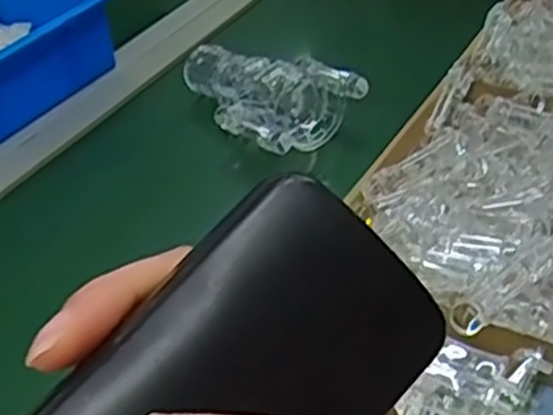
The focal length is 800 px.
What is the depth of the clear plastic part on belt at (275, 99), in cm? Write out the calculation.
Opposite edges: (183, 68), (342, 121)
True size ≈ 17.3 cm
Apparent size = √((342 - 183)² + (121 - 68)²) = 168 px
Distance from the camera = focal length × true size / apparent size = 800 × 17.3 / 168 = 82.4 cm
